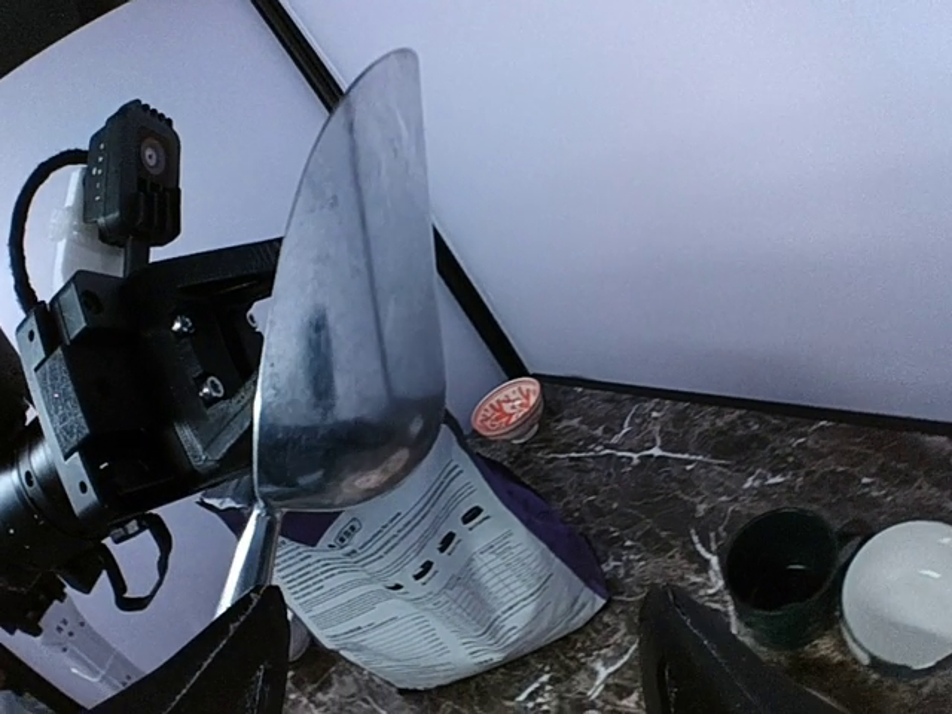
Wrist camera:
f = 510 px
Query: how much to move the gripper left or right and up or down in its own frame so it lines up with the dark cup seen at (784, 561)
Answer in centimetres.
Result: Move 26.1 cm to the right and 20.5 cm down.
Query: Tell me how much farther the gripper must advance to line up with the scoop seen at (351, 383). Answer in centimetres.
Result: Approximately 2.0 cm.
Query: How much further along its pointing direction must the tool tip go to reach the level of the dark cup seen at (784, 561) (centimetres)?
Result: Estimated 17.0 cm.
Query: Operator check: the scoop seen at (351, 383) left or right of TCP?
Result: I'm going with left.
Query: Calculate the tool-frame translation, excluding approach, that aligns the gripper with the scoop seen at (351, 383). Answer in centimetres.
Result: To center the scoop seen at (351, 383) on the tool axis, the gripper moves 2.1 cm to the left and 4.3 cm up.
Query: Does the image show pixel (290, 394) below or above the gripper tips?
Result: Pixel (290, 394) appears above the gripper tips in the image.
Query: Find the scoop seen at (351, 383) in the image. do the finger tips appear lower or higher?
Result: In the image, the finger tips appear lower than the scoop seen at (351, 383).
